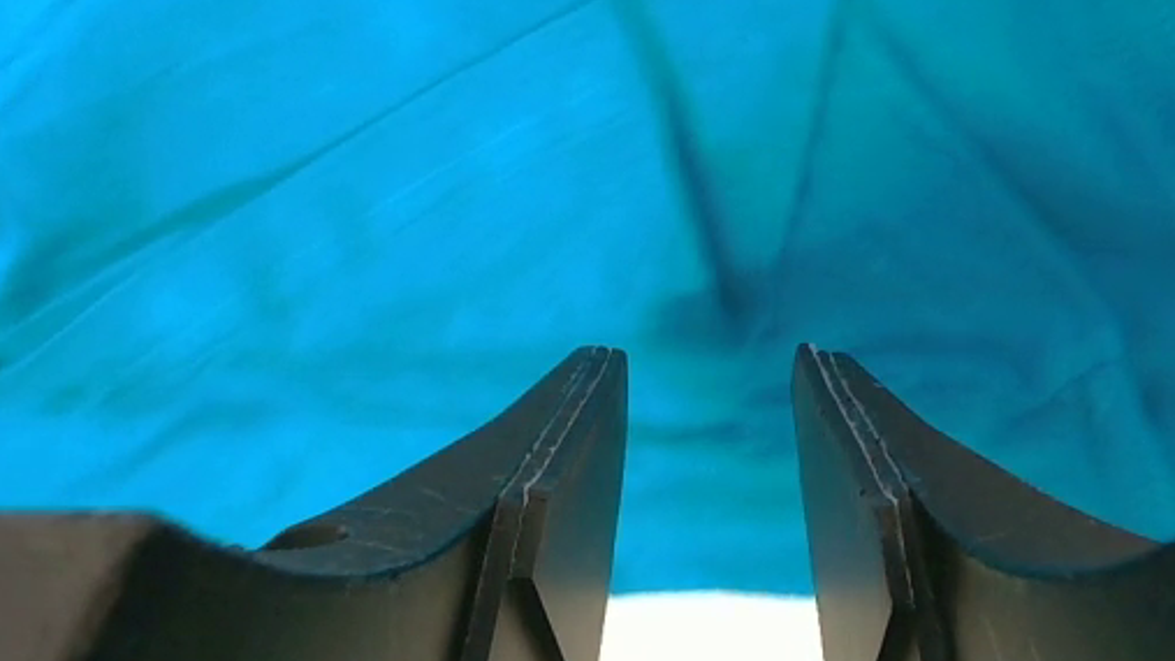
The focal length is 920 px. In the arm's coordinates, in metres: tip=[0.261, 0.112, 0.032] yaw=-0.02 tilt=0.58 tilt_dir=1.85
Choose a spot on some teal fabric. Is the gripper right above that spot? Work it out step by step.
Teal fabric: at (441, 38)
Going straight down, the gripper lands at: (726, 290)
Gap right in the image ≈ -0.056 m
Gap up in the image ≈ 0.047 m
Image right, in the arm's axes = (cos(yaw), sin(yaw)) = (cos(-0.02), sin(-0.02)) = (1.000, -0.020)
Image up, in the arm's axes = (-sin(yaw), cos(yaw)) = (0.020, 1.000)
Move = gap right × image right + gap up × image up = -0.056 × (1.000, -0.020) + 0.047 × (0.020, 1.000) = (-0.055, 0.048) m
Goal = tip + move = (0.261, 0.112) + (-0.055, 0.048) = (0.206, 0.160) m
Length of the move = √((-0.055)² + 0.048²) = 0.073 m
Lined up (within 0.02 m)? 0.073 ≥ 0.02, so no
